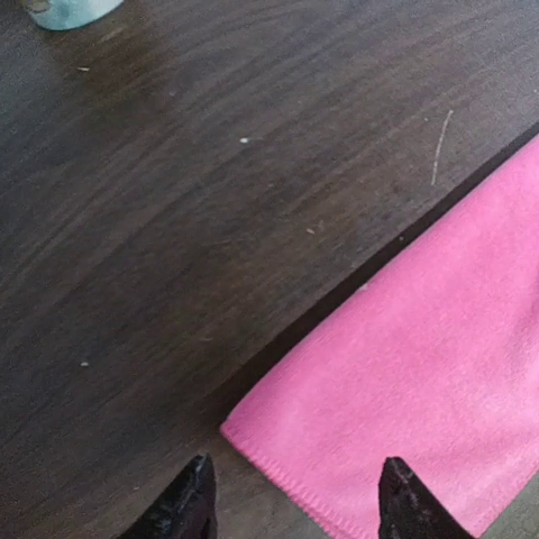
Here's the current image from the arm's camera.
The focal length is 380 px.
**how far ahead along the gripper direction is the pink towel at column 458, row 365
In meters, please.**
Roughly 0.070m.

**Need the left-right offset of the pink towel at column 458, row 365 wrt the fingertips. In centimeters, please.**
7.6cm to the right or so.

